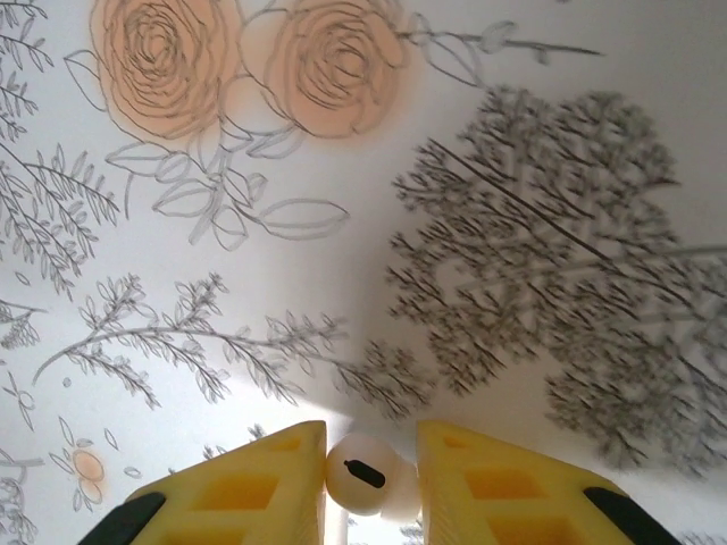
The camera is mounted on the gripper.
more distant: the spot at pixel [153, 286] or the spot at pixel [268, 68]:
the spot at pixel [153, 286]
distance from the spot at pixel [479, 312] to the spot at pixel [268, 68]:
6.4 centimetres
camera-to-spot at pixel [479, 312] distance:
8.6 centimetres
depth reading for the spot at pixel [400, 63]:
8.0 centimetres
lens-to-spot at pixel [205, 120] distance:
9.6 centimetres
